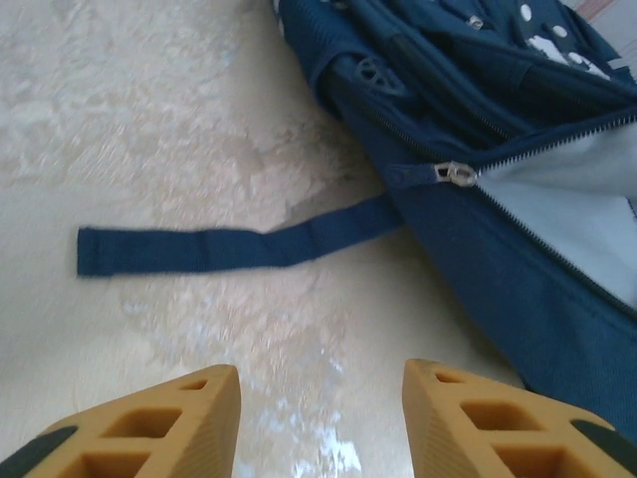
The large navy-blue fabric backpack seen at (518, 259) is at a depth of 17.1 centimeters.
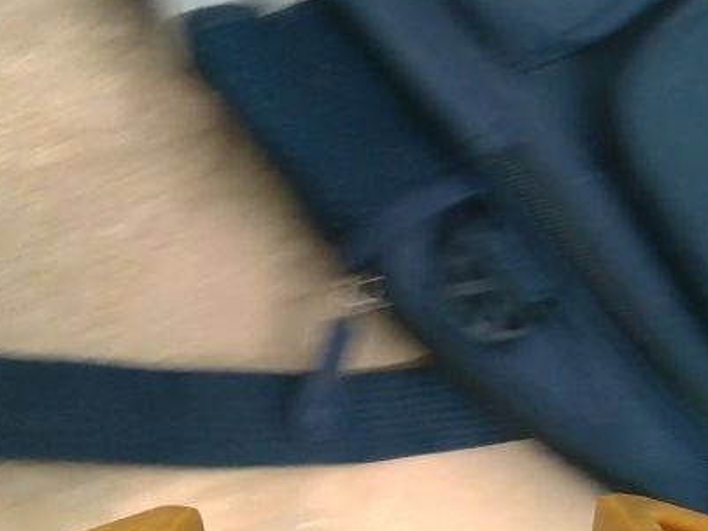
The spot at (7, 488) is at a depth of 15.5 centimeters.
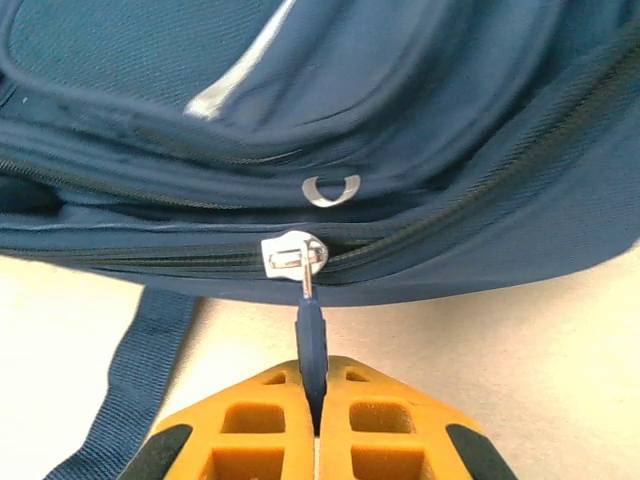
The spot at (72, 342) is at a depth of 16.6 centimeters.
